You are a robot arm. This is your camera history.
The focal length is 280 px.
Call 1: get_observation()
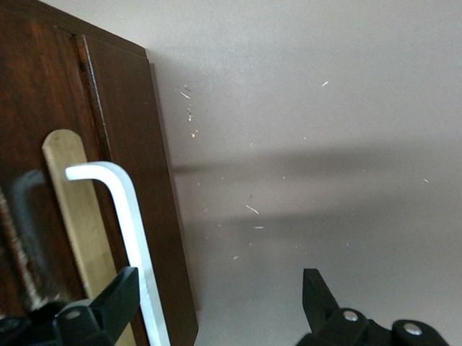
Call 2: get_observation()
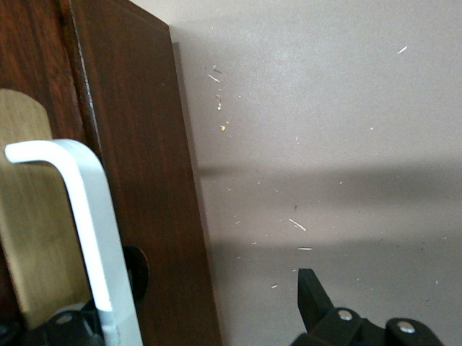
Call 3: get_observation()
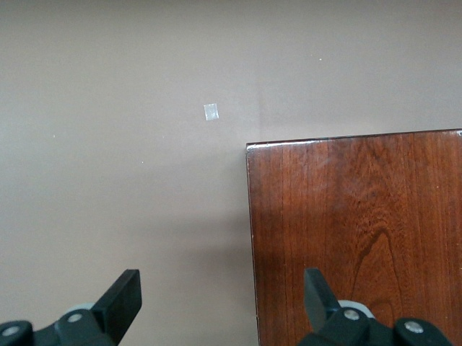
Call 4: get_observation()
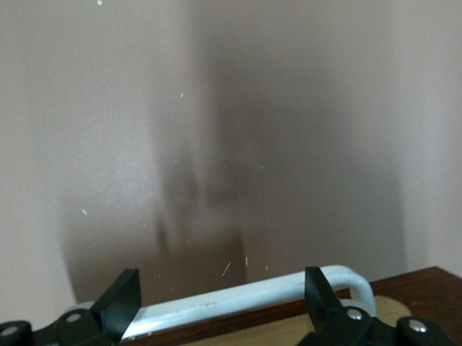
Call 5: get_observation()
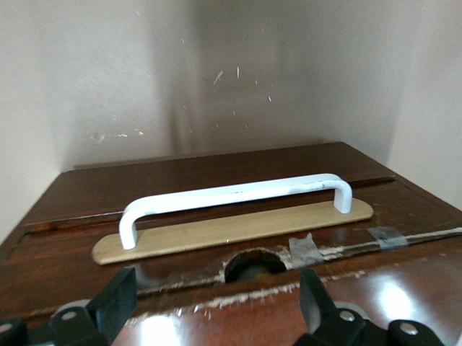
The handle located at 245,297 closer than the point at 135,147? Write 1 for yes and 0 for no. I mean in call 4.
1
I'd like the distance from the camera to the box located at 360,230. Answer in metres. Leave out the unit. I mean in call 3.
0.333
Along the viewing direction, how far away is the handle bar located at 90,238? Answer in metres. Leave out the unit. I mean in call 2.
0.102
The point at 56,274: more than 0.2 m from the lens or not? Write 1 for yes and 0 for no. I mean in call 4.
1
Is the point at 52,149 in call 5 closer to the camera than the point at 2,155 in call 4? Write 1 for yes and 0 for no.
0
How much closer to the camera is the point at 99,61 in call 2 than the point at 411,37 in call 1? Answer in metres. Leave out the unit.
0.099
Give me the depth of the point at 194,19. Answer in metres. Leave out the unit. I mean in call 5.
0.273
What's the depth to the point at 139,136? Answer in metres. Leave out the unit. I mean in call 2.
0.179
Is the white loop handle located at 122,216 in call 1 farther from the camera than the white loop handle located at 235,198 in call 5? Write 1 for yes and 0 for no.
0
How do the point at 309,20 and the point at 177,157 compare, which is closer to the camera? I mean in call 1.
point at 309,20
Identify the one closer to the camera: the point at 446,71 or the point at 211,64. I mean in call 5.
point at 211,64
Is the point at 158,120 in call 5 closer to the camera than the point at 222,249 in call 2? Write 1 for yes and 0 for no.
0
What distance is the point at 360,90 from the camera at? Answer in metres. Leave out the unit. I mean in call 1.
0.267
